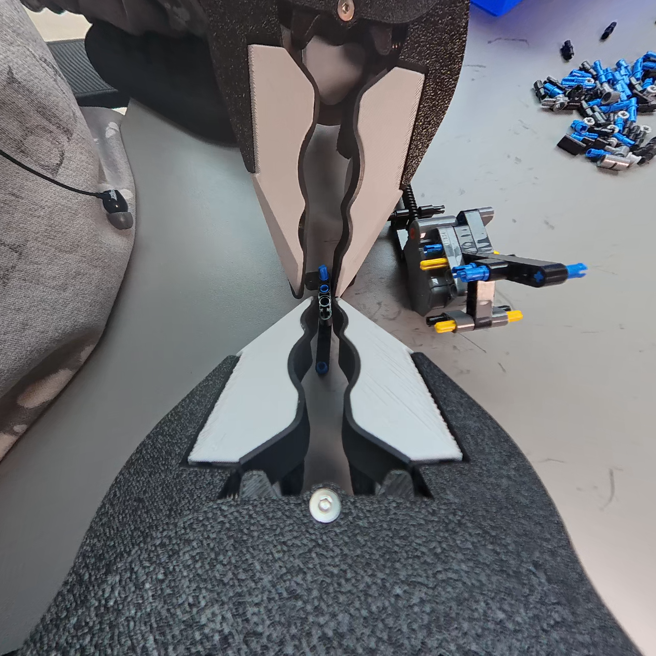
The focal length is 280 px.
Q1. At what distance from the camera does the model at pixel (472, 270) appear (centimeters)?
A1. Approx. 10.7 cm

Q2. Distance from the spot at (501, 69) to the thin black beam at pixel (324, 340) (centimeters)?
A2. Approx. 27.4 cm

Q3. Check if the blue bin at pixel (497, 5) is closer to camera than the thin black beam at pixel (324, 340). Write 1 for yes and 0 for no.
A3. 0

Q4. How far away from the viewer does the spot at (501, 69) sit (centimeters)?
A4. Approx. 22.7 cm

